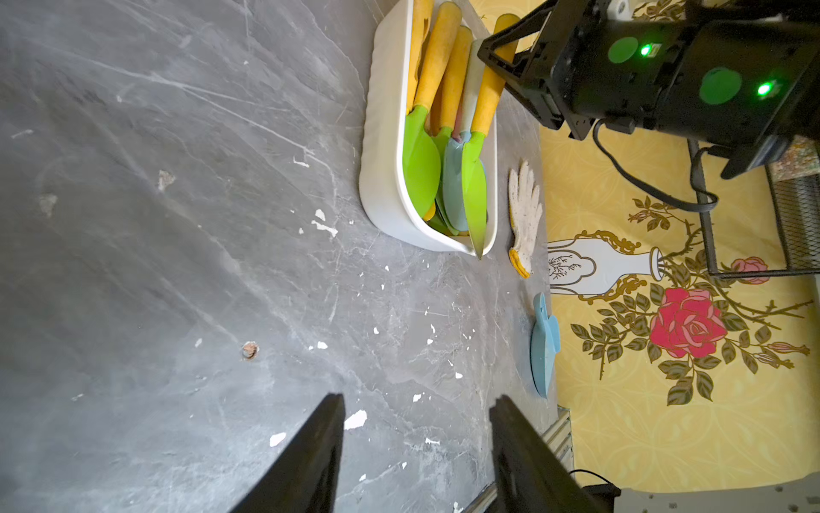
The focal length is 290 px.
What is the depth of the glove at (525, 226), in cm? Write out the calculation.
Physical span ~ 23.3 cm
Endpoints: (524, 160), (526, 278)
Apparent span = sqrt((526 - 524)**2 + (278 - 160)**2) = 118 px
Depth = focal length * physical span / apparent span = 290 * 23.3 / 118 = 57.3 cm
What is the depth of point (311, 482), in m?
0.07
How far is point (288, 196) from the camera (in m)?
0.21
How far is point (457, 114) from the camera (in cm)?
30.9
